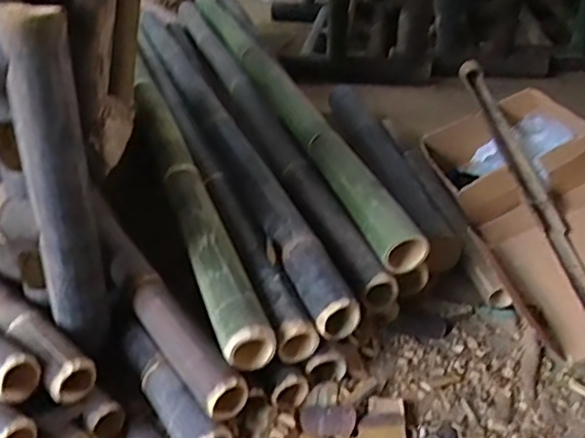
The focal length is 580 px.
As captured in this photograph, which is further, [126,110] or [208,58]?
[208,58]

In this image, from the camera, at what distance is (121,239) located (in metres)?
0.930

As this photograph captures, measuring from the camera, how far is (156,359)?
0.798m

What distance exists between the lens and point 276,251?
0.892m

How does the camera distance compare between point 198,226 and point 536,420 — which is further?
point 198,226

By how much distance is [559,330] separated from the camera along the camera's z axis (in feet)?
2.930

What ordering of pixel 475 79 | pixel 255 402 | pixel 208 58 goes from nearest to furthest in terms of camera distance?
pixel 255 402, pixel 475 79, pixel 208 58

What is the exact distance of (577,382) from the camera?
826 millimetres

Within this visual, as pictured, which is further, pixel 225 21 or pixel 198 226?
pixel 225 21

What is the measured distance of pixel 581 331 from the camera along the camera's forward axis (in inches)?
34.40

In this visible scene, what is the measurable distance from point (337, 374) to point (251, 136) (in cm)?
62.3

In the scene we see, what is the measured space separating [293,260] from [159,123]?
54.4cm

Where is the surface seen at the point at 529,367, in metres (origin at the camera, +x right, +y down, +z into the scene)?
(0.345, 0.216, 0.853)

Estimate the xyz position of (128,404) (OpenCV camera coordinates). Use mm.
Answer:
(-227, 257, 804)

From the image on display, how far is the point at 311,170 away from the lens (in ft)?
3.546

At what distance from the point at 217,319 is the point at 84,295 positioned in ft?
0.598

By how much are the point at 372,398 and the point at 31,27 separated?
622 millimetres

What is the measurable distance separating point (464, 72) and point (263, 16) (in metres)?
1.021

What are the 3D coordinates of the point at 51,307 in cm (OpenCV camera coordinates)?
(-33.3, 12.2, 79.9)

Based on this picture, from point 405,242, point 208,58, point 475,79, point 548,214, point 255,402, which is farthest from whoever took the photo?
point 208,58

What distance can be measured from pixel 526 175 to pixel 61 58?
0.796 metres

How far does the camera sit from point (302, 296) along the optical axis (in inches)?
32.21

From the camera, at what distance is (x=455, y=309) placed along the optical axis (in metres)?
0.944
